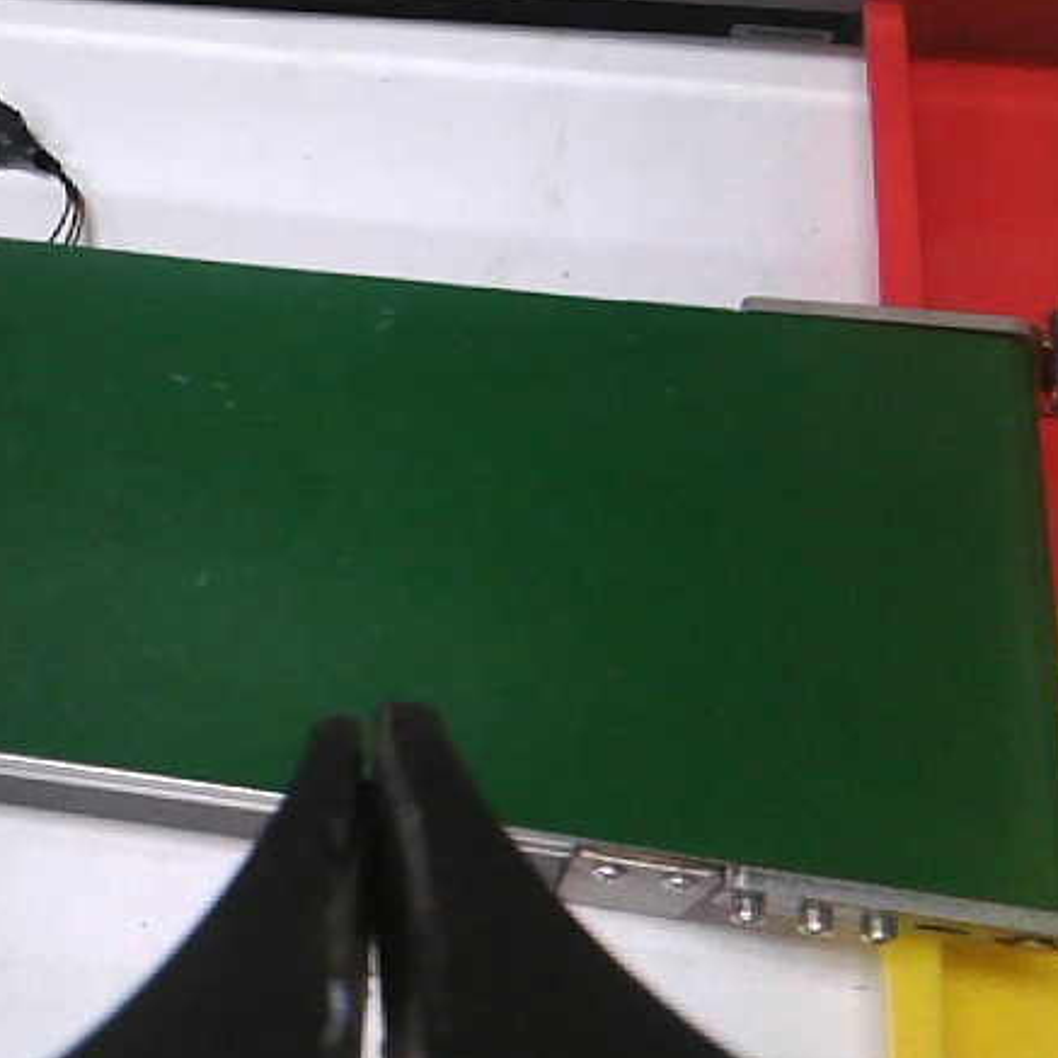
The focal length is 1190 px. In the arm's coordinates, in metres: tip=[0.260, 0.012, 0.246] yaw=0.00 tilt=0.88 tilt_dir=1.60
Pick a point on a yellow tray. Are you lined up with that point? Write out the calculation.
Yellow tray: pixel (981, 1015)
Going straight down, the gripper lands at: (422, 1005)
Error right in the picture ≈ 0.144 m
Error up in the picture ≈ 0.003 m
Picture right, in the arm's axes = (cos(yaw), sin(yaw)) = (cos(0.00), sin(0.00)) = (1.000, 0.000)
Picture up, in the arm's axes = (-sin(yaw), cos(yaw)) = (0.000, 1.000)
Move = error right × picture right + error up × picture up = 0.144 × (1.000, 0.000) + 0.003 × (0.000, 1.000) = (0.144, 0.003) m
New position = tip + move = (0.260, 0.012) + (0.144, 0.003) = (0.404, 0.015) m
Distance to move = √(0.144² + 0.003²) = 0.144 m
Lined up (within 0.02 m)? 0.144 ≥ 0.02, so no
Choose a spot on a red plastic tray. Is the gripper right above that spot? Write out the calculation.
Red plastic tray: pixel (1008, 61)
Going straight down, the gripper lands at: (422, 1005)
Error right in the picture ≈ 0.228 m
Error up in the picture ≈ 0.326 m
Picture right, in the arm's axes = (cos(yaw), sin(yaw)) = (cos(0.00), sin(0.00)) = (1.000, 0.000)
Picture up, in the arm's axes = (-sin(yaw), cos(yaw)) = (0.000, 1.000)
Move = error right × picture right + error up × picture up = 0.228 × (1.000, 0.000) + 0.326 × (0.000, 1.000) = (0.228, 0.326) m
New position = tip + move = (0.260, 0.012) + (0.228, 0.326) = (0.488, 0.338) m
Distance to move = √(0.228² + 0.326²) = 0.398 m
Lined up (within 0.02 m)? 0.398 ≥ 0.02, so no
